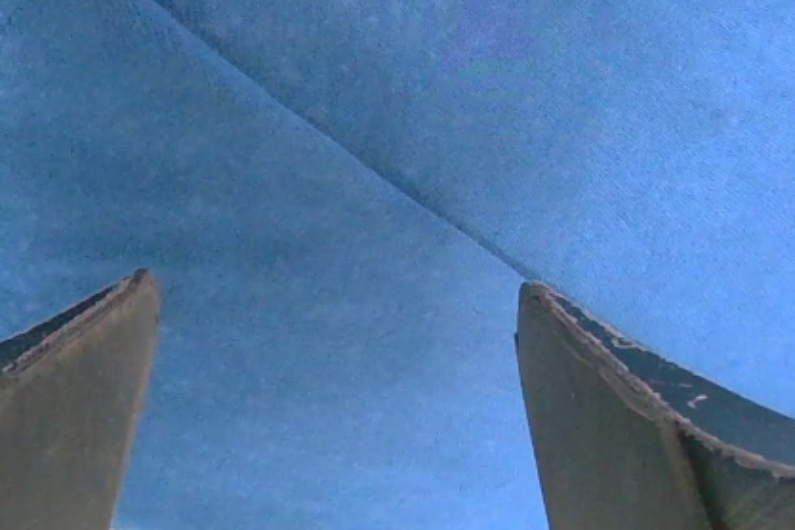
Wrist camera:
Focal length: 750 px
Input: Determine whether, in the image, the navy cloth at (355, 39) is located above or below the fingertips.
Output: Above
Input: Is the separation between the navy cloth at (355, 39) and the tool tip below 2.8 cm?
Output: No
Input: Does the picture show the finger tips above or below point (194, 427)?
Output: Above
